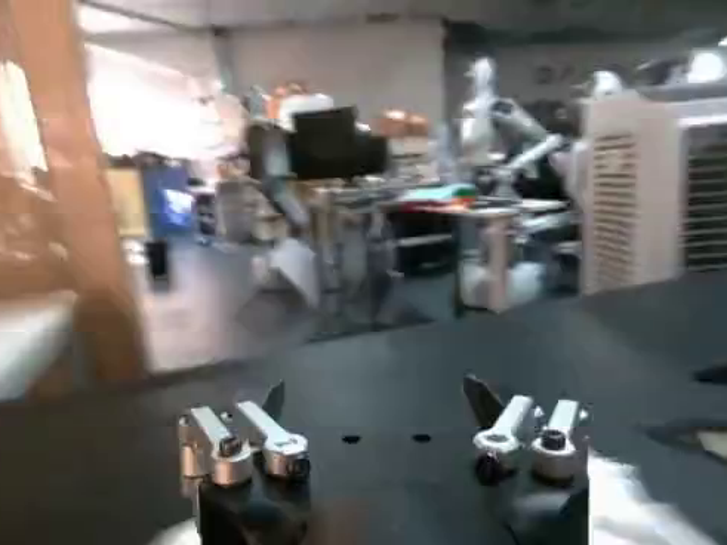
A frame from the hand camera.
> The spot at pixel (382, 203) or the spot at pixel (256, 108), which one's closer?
the spot at pixel (382, 203)
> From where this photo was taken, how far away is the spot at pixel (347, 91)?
619 cm
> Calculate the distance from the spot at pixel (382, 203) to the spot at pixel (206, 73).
462 cm
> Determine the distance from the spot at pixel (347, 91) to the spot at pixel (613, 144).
515 cm
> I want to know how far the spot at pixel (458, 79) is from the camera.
632 cm
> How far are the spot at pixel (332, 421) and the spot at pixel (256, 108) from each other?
406 cm
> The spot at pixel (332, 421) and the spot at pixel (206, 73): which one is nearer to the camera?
the spot at pixel (332, 421)
